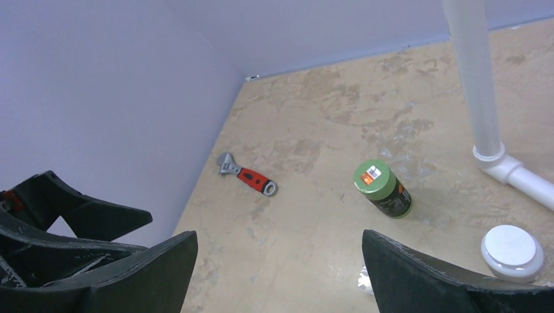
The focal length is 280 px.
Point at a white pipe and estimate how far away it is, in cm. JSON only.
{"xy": [472, 68], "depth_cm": 24.1}
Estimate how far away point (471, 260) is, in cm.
35.4
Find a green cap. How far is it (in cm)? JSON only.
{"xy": [374, 175], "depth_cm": 37.1}
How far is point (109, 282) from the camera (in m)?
0.073
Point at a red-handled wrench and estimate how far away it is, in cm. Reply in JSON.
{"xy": [257, 180], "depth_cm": 64.7}
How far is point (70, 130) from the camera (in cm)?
62.1
